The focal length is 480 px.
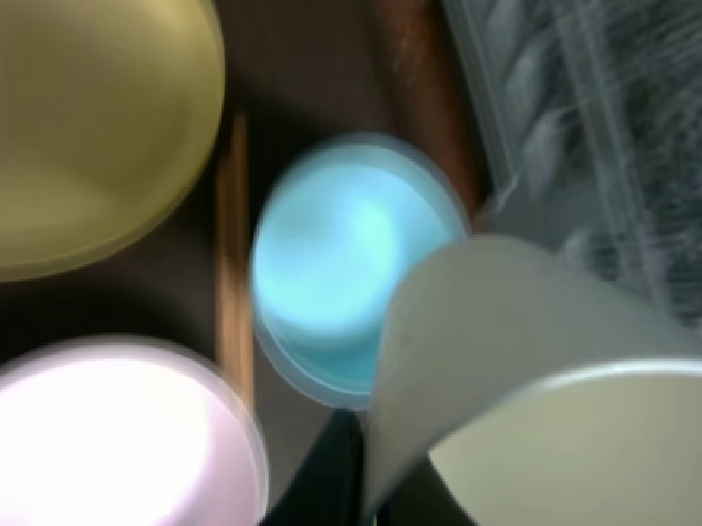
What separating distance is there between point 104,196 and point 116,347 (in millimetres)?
70

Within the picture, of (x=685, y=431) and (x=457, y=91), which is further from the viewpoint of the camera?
(x=457, y=91)

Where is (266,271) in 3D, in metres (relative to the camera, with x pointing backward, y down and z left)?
(-0.248, 0.004, 0.043)

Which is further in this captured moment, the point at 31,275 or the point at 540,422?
the point at 31,275

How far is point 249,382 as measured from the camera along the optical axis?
247 mm

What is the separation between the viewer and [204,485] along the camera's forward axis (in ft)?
0.740

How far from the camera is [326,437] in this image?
0.078 metres

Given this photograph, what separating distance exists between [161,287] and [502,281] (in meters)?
0.179

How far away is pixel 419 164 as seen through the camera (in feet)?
1.032

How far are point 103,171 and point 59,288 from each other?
0.186ft

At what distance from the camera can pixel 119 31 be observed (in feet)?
0.761

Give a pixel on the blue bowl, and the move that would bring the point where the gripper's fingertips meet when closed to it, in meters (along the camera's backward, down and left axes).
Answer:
(350, 263), offset (-0.183, -0.033, 0.001)

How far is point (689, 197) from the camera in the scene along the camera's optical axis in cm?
40.4

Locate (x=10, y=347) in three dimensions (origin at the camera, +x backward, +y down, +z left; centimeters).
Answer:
(-19.9, 3.5, 14.2)

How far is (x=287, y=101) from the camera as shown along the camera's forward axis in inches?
10.77

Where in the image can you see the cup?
[576, 395]

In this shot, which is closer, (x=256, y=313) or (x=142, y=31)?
(x=256, y=313)

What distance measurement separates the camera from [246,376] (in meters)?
0.247

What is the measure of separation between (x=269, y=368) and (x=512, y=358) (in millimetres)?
199
